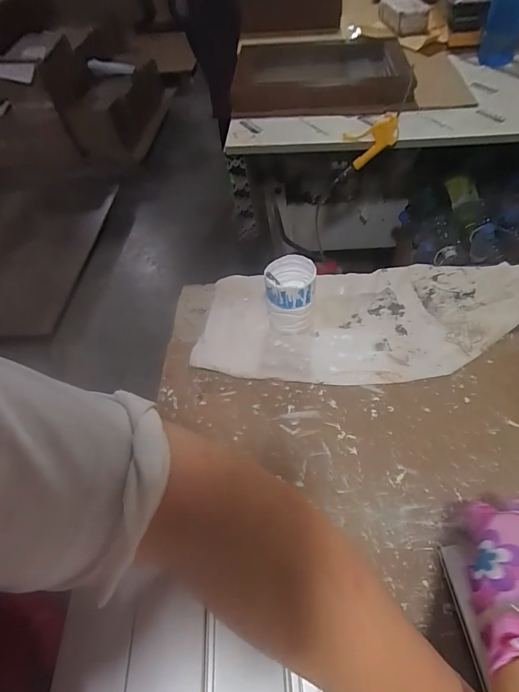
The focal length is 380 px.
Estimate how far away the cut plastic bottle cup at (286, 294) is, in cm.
50.3
